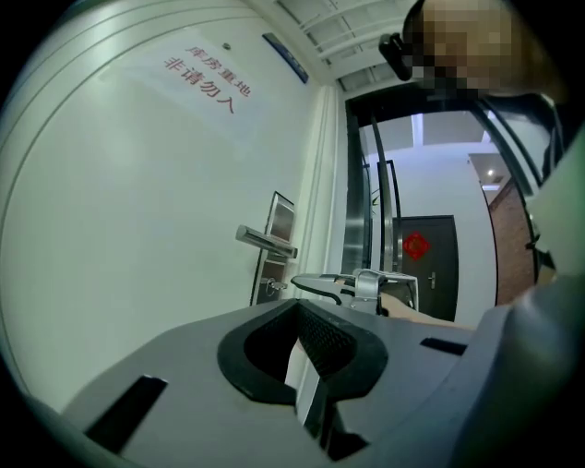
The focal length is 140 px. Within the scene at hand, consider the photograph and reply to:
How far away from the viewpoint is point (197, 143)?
0.602 feet

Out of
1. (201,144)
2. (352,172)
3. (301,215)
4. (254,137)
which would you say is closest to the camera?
(201,144)

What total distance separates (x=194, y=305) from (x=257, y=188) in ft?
0.81

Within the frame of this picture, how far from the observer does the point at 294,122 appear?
1.264 ft

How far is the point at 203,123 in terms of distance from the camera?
184mm

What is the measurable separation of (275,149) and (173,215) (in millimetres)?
277

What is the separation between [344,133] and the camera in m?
0.71

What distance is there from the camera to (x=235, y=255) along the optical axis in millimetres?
242

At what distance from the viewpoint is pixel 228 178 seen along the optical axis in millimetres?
231

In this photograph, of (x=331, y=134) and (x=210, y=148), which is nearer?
(x=210, y=148)

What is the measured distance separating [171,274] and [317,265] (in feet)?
1.05

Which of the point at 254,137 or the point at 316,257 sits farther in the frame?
the point at 316,257

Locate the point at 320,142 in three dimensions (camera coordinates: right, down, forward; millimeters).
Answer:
(100, -326, 439)

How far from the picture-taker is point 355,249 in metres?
0.60

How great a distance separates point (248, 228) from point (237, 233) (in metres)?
0.02

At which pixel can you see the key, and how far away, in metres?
(270, 284), 0.288 metres

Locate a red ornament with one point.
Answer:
[416,246]

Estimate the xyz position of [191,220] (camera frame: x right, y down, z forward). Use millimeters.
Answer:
(-154, -21, 185)

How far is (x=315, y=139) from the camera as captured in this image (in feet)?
1.44
